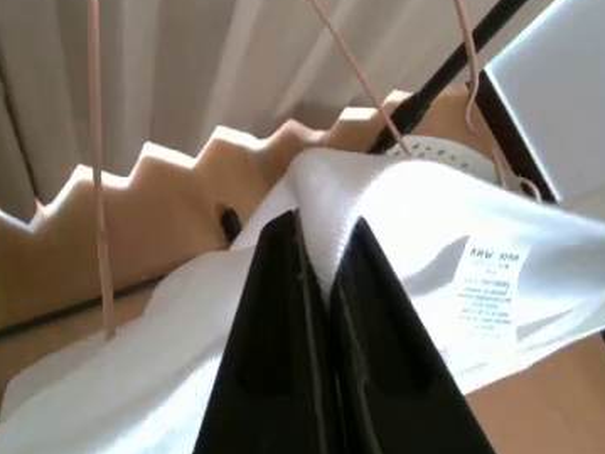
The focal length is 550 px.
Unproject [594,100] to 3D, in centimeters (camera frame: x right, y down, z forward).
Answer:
(79.8, -34.6, 156.3)

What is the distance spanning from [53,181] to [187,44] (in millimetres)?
480

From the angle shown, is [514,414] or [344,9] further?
[514,414]

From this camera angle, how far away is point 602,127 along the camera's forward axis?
1560 mm

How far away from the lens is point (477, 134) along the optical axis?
184.2 cm

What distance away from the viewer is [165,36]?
3.370 ft

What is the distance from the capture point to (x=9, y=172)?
42.67 inches

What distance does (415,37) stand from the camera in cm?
137.7

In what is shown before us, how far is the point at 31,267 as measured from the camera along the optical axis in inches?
49.29

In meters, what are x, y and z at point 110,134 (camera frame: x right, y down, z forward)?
(-0.425, -0.205, 1.198)

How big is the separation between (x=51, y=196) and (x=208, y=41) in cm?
56.2

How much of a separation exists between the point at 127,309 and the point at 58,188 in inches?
13.39

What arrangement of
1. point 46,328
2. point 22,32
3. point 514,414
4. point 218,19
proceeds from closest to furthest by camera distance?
point 22,32 < point 218,19 < point 46,328 < point 514,414

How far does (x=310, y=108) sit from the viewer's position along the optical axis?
1.513m

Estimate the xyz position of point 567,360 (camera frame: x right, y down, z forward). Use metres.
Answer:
(0.776, 0.393, 1.638)

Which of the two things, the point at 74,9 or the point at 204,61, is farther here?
the point at 204,61

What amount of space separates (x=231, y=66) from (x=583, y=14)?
99.3 cm

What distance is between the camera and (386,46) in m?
1.359

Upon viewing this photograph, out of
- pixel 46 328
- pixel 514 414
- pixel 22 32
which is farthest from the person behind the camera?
pixel 514 414

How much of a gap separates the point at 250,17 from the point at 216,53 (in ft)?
0.311

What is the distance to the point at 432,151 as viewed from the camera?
1367 millimetres

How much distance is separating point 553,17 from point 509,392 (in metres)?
1.050
